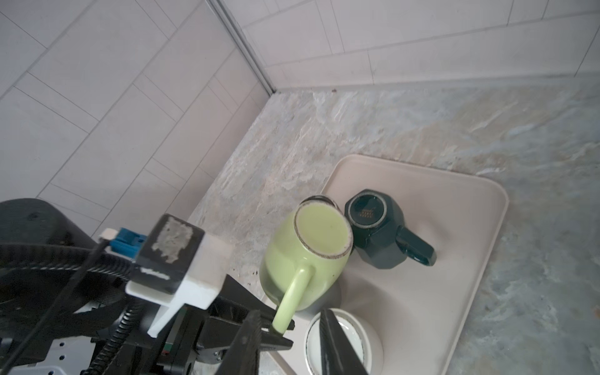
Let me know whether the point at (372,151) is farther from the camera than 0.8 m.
no
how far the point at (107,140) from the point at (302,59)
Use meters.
Around 0.577 m.
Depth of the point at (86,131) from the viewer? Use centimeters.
It's 53.0 cm away.
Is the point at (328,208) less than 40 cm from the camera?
yes
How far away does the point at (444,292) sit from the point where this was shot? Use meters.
I'd say 0.287 m.
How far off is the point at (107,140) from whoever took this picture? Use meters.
It's roughly 0.560 m from the lens.
